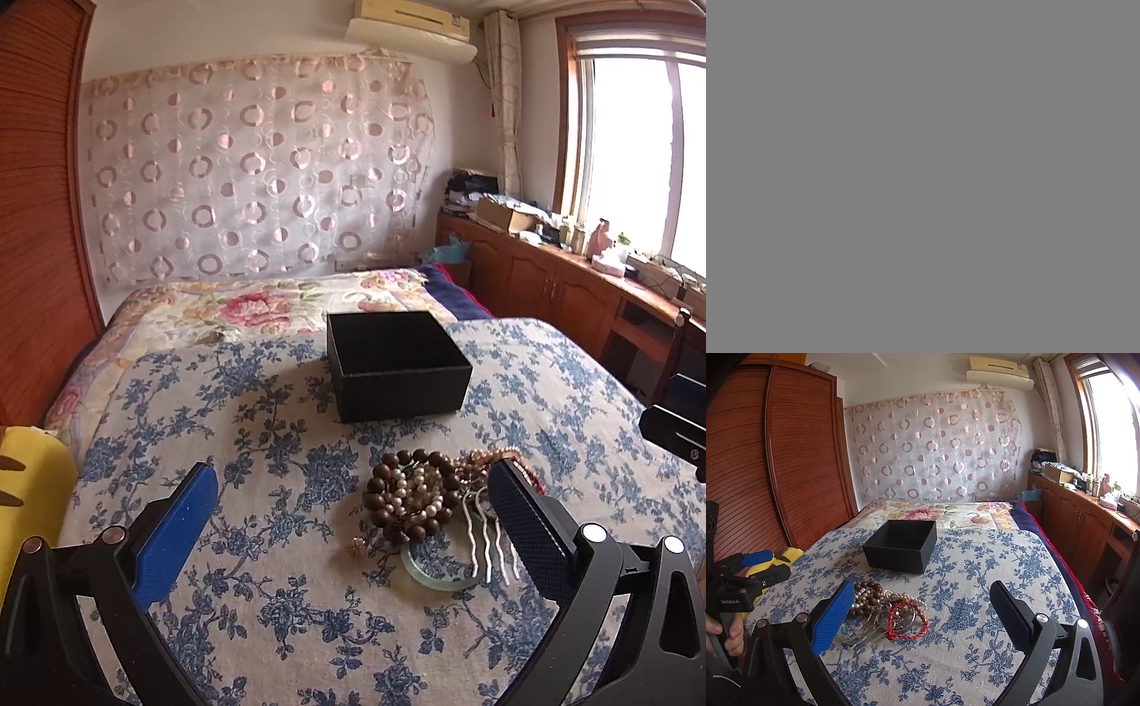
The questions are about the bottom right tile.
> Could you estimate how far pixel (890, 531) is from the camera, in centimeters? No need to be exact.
Close to 43 cm.
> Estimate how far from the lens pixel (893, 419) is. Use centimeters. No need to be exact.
Maybe 179 cm.
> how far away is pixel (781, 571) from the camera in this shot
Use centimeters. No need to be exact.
The depth is 13 cm.
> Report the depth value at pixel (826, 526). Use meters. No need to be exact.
1.15 m or so.
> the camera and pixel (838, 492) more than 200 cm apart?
no
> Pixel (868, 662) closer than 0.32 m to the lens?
yes
